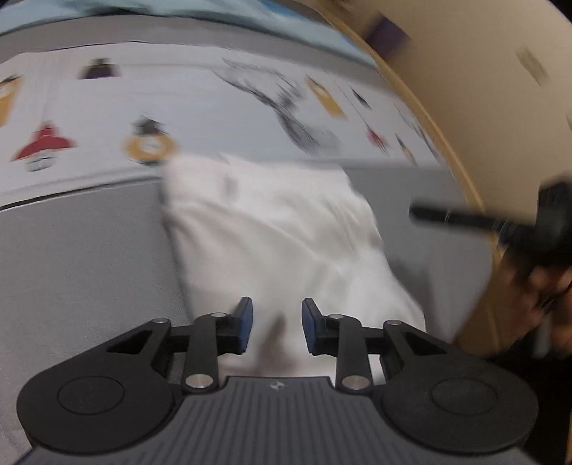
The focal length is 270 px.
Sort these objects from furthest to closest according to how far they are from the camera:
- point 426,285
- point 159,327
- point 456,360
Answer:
point 426,285 → point 159,327 → point 456,360

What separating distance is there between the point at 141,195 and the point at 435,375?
251 millimetres

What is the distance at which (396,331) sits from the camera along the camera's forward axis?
0.088 metres

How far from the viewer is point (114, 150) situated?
226mm

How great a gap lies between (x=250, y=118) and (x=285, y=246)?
0.226 metres

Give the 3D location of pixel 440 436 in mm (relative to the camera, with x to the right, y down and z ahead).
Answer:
(34, 41, 37)

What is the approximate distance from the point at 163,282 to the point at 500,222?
1.121ft

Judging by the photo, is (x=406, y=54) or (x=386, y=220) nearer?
(x=386, y=220)

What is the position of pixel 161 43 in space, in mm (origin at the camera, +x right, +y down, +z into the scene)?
(-206, -343, 336)

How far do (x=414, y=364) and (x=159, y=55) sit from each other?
0.477 m

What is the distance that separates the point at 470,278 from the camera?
0.500 m

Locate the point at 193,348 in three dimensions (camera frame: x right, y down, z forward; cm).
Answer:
(-2.7, 3.4, 7.6)

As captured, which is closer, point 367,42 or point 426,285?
point 426,285

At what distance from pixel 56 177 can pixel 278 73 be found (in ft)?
1.429

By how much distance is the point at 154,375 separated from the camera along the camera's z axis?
58mm

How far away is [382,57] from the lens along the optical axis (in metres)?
1.119

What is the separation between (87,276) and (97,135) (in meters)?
0.156

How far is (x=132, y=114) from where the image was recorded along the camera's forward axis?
10.00 inches

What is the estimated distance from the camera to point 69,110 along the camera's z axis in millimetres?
211

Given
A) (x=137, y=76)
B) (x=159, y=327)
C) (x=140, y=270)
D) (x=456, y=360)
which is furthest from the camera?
(x=137, y=76)

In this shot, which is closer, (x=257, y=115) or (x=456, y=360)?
(x=456, y=360)

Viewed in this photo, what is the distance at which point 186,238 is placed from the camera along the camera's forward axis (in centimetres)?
19.8

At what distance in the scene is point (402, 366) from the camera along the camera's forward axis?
66mm
